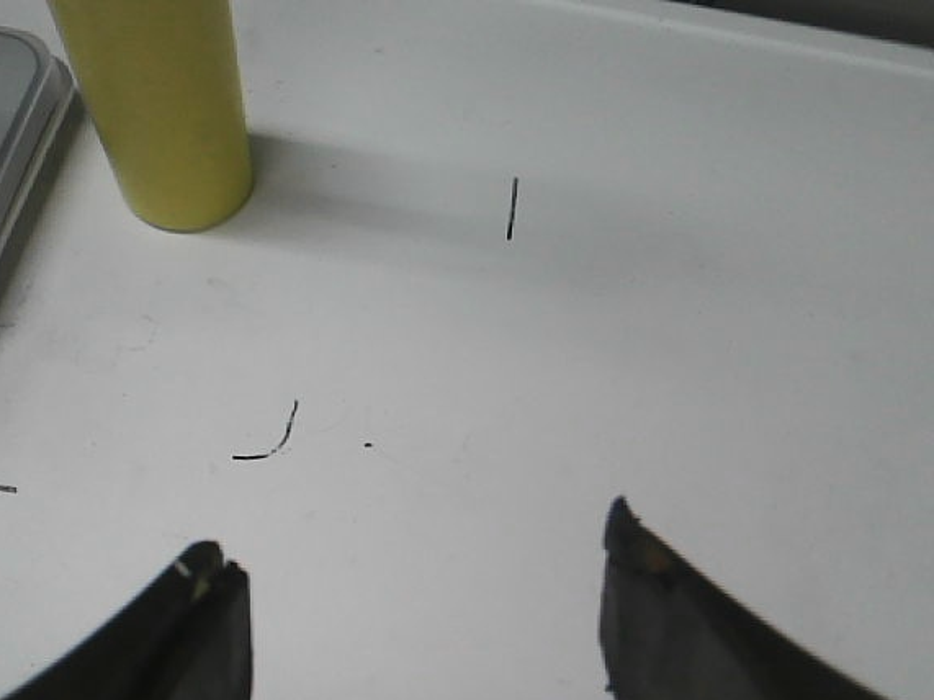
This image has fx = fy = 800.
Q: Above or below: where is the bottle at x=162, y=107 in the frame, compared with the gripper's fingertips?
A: Above
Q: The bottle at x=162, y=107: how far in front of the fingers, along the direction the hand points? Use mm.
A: Around 225 mm
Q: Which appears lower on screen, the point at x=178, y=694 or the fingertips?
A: The point at x=178, y=694
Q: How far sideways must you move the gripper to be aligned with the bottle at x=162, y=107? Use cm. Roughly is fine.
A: Left: 10 cm
